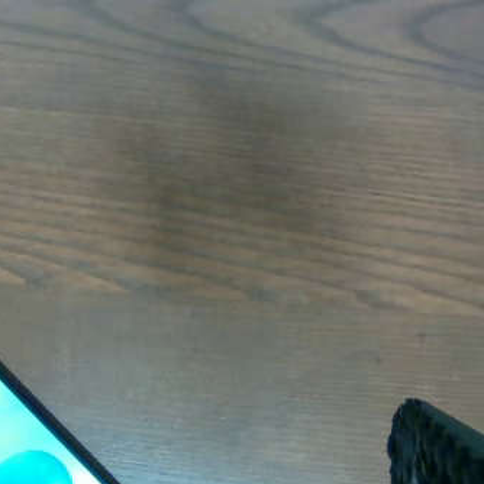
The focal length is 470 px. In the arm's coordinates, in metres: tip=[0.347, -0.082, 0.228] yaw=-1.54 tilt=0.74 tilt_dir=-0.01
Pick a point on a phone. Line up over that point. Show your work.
Phone: pixel (42, 483)
Going straight down, the gripper lands at: (170, 405)
Error right in the picture ≈ -0.081 m
Error up in the picture ≈ -0.049 m
Picture right, in the arm's axes = (cos(yaw), sin(yaw)) = (cos(-1.54), sin(-1.54)) = (0.031, -1.000)
Picture up, in the arm's axes = (-sin(yaw), cos(yaw)) = (1.000, 0.031)
Move = error right × picture right + error up × picture up = -0.081 × (0.031, -1.000) + (-0.049) × (1.000, 0.031) = (-0.052, 0.079) m
Target = tip + move = (0.347, -0.082) + (-0.052, 0.079) = (0.295, -0.003) m
Length of the move = √((-0.052)² + 0.079²) = 0.095 m
Lined up before the move (within 0.02 m)? 0.095 ≥ 0.02, so no
